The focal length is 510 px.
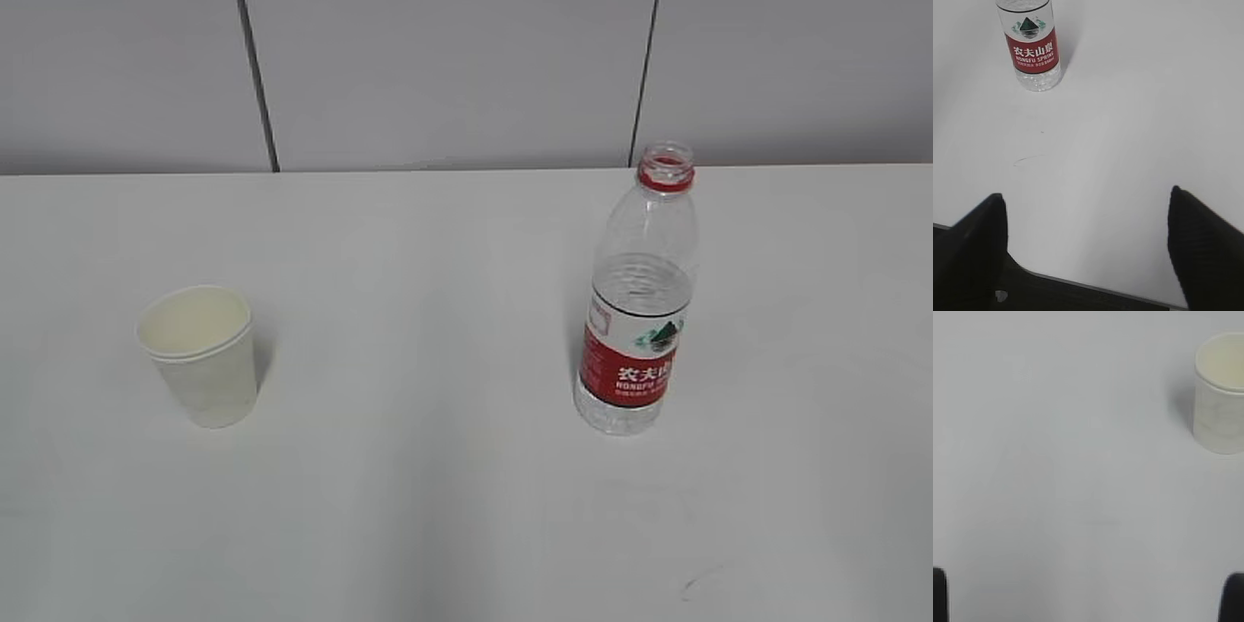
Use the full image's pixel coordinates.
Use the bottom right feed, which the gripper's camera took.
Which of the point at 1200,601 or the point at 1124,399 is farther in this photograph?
the point at 1124,399

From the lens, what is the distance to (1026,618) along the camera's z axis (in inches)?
13.84

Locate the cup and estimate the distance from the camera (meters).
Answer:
(1236,389), 0.375 meters

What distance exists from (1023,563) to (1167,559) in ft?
0.352

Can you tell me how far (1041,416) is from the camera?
1.579 feet

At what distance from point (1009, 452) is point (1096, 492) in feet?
0.299

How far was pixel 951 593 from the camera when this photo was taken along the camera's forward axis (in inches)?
14.35

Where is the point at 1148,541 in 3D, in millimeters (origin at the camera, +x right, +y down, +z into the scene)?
(46, 57, 389)

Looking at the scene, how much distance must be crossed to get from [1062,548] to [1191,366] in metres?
0.249

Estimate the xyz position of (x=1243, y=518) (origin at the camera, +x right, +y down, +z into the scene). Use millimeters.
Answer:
(120, 41, 399)

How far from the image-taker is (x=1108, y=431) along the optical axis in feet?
1.532

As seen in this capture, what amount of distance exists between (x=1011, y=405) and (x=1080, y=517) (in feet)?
0.492

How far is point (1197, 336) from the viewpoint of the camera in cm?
55.8

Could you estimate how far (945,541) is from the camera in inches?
15.48

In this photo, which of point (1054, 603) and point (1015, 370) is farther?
point (1015, 370)

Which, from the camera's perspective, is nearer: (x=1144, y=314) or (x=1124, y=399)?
(x=1124, y=399)

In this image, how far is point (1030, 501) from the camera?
1.365 feet

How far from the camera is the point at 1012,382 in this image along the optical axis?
515mm
